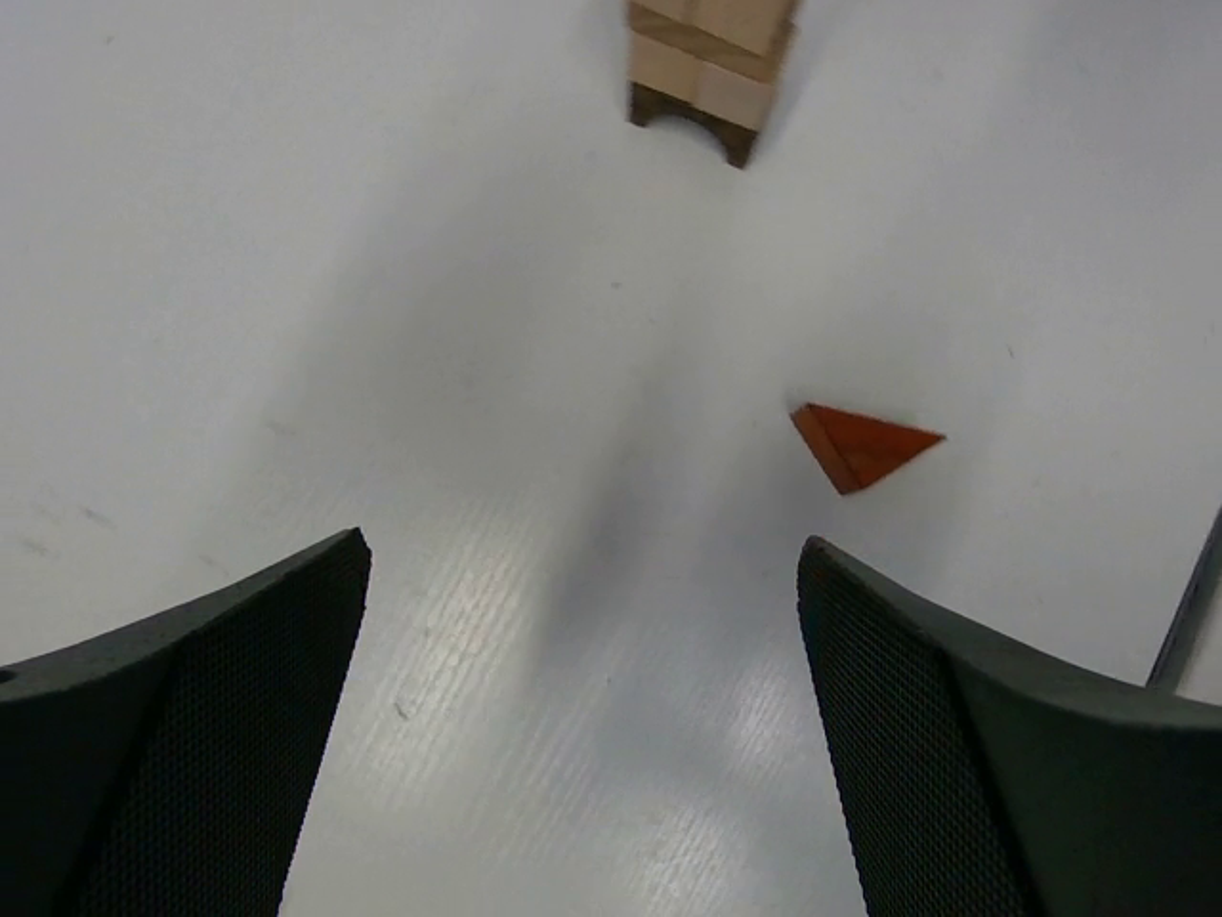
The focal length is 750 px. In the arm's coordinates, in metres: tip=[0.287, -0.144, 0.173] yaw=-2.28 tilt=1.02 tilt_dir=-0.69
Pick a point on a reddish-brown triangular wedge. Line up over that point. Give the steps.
Reddish-brown triangular wedge: pixel (860, 449)
Spot straight below the gripper: (609, 560)
Gap right in the picture ≈ 0.103 m
Gap up in the picture ≈ 0.045 m
Picture right, in the arm's axes = (cos(yaw), sin(yaw)) = (cos(-2.28), sin(-2.28)) = (-0.651, -0.759)
Picture up, in the arm's axes = (-sin(yaw), cos(yaw)) = (0.759, -0.651)
Move = gap right × picture right + gap up × picture up = 0.103 × (-0.651, -0.759) + 0.045 × (0.759, -0.651) = (-0.033, -0.107) m
New position = tip + move = (0.287, -0.144) + (-0.033, -0.107) = (0.254, -0.251) m
Length of the move = √((-0.033)² + (-0.107)²) = 0.112 m
Lined up to begin with (within 0.02 m)? 0.112 ≥ 0.02, so no
